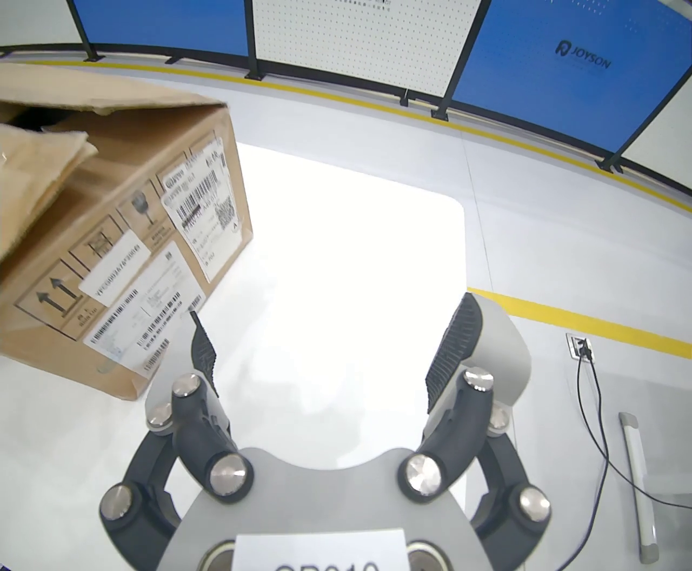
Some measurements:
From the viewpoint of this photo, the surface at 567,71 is 158.2 cm away.
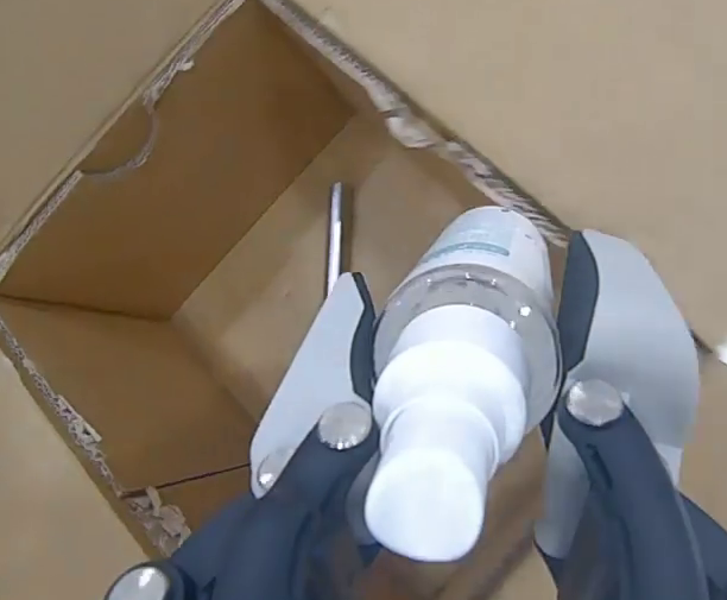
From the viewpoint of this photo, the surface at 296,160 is 44.0 cm away.
